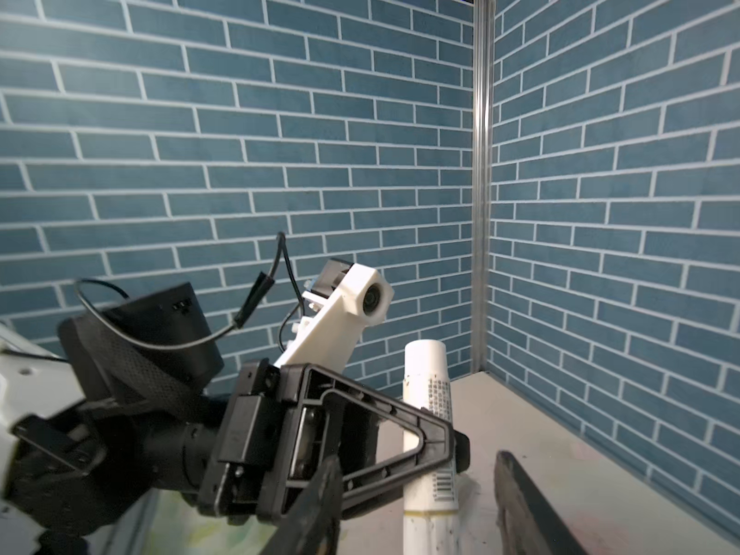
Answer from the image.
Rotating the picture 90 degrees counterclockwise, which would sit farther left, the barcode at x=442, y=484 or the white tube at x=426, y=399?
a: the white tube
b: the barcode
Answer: a
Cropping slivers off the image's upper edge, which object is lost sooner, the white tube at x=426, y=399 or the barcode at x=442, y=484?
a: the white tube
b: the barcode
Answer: a
